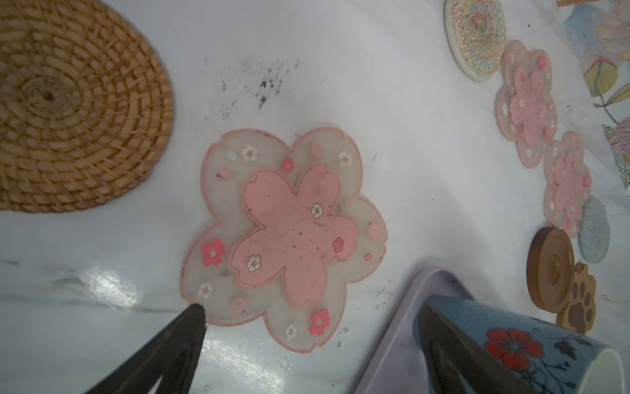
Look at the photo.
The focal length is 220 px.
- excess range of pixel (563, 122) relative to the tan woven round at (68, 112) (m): 0.23
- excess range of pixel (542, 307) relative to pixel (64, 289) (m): 0.18
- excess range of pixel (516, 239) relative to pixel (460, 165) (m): 0.05
